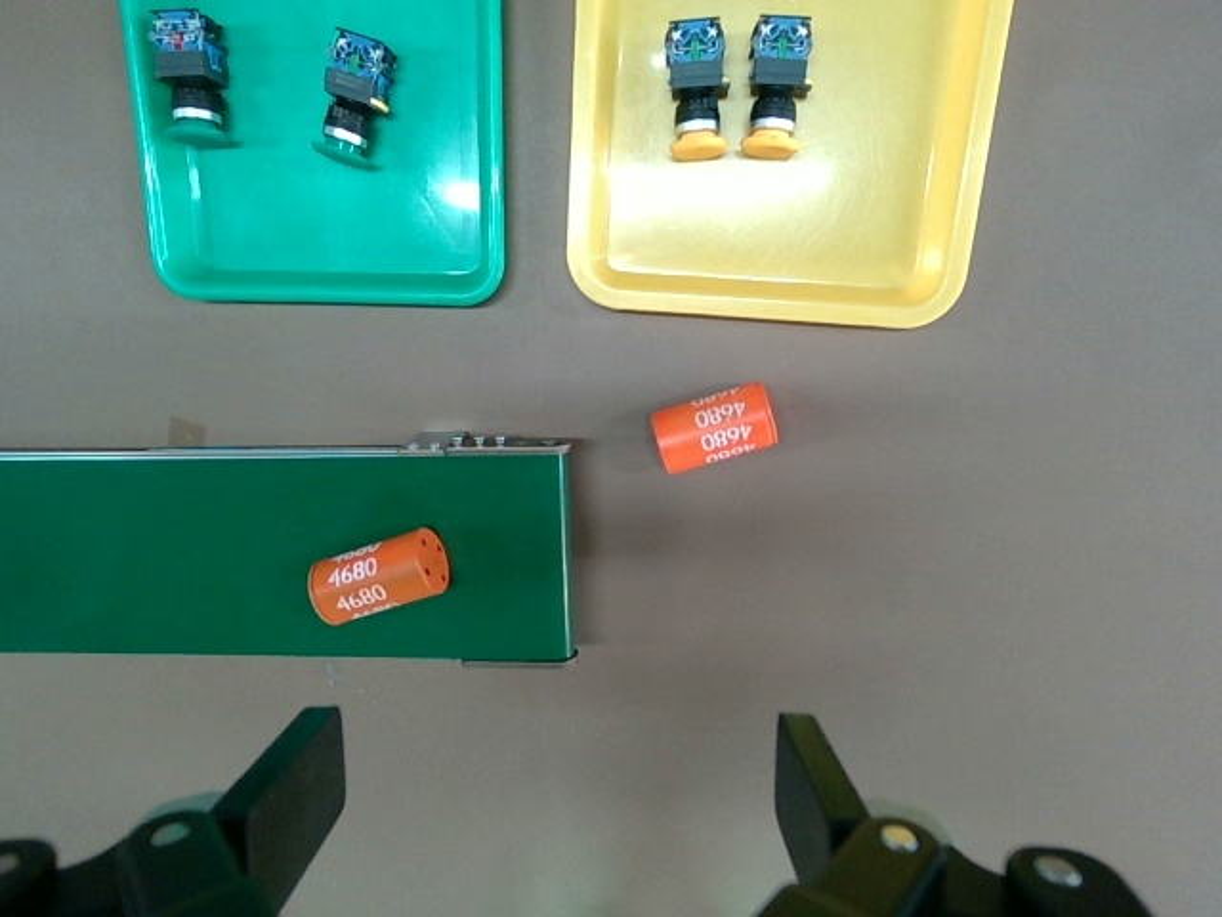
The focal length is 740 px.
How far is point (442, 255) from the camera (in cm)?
52.7
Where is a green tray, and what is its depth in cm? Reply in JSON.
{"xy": [256, 220], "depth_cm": 53.0}
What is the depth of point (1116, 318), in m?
0.509
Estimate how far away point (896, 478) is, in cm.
54.5
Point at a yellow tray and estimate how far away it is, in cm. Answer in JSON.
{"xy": [846, 234], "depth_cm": 51.0}
